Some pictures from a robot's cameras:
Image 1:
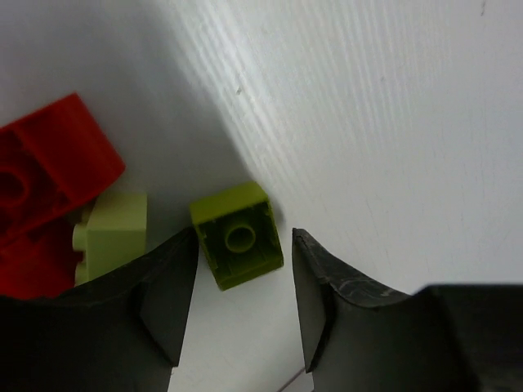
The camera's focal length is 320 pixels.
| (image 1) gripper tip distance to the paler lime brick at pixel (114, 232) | 5.9 cm |
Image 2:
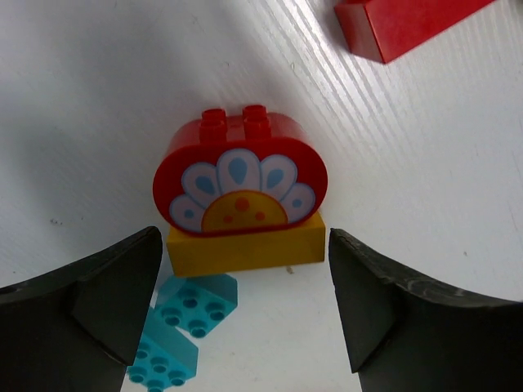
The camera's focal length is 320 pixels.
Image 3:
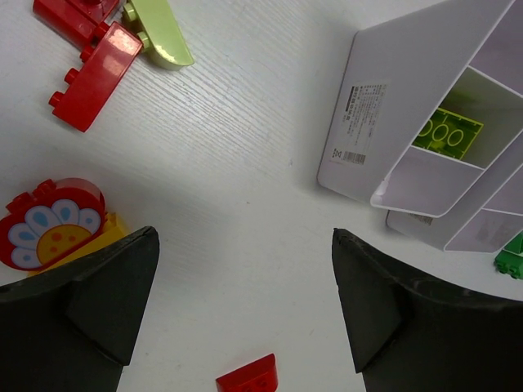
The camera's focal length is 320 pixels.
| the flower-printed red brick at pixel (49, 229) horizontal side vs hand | Left |
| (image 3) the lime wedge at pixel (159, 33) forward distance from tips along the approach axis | 11.5 cm |
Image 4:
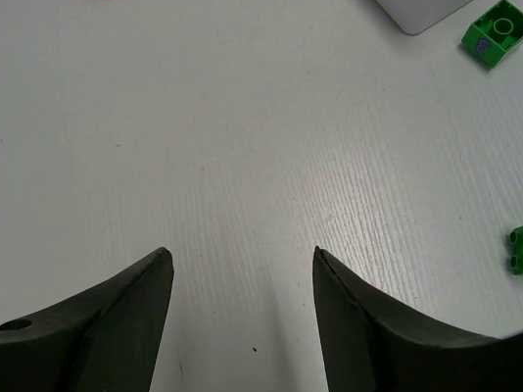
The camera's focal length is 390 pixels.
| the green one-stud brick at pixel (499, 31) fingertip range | 27.0 cm |
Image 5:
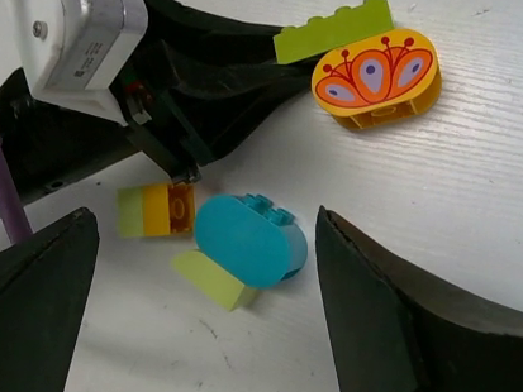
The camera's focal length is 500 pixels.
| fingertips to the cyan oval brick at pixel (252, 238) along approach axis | 6.2 cm |
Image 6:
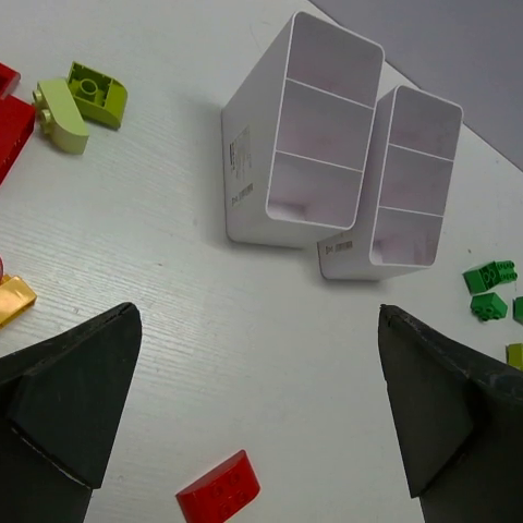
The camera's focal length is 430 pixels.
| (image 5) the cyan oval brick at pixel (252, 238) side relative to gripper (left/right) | Right |
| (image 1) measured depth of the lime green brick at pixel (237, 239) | 14.4 cm |
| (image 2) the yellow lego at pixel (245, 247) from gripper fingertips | 2.1 cm |
